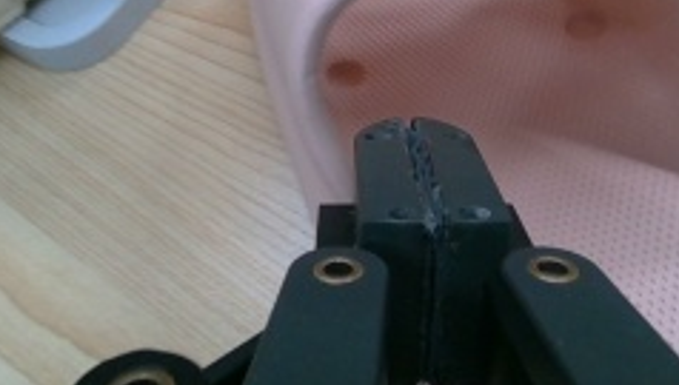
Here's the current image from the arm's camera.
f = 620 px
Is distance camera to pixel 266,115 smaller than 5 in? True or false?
false

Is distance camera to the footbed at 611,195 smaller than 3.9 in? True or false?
false

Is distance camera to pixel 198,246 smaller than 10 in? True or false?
true

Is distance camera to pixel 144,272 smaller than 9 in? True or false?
true

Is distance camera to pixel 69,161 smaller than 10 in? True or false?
true

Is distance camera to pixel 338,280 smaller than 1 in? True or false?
false

